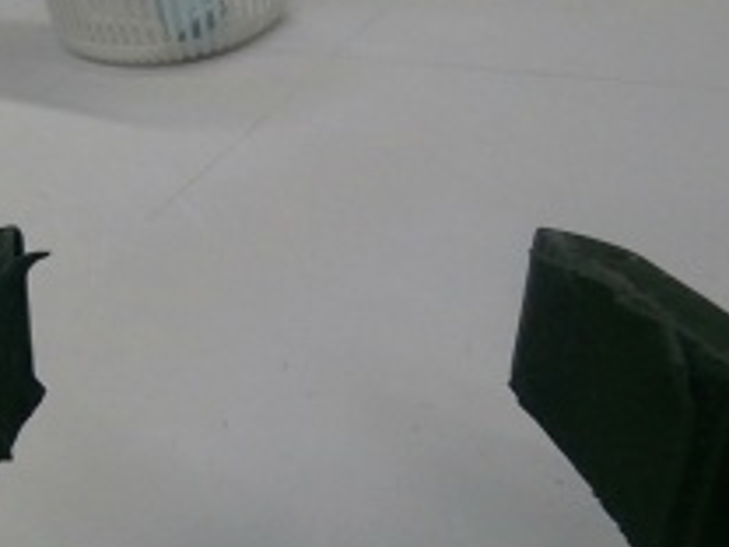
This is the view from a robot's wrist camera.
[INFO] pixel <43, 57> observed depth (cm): 37
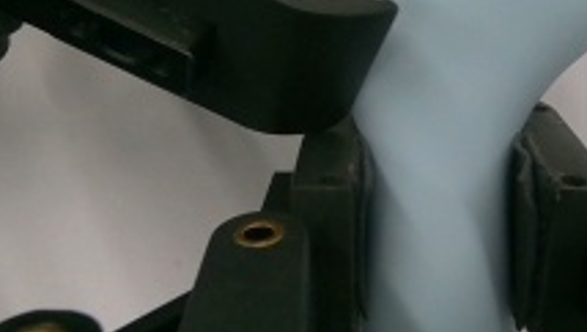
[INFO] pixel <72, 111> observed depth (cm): 21
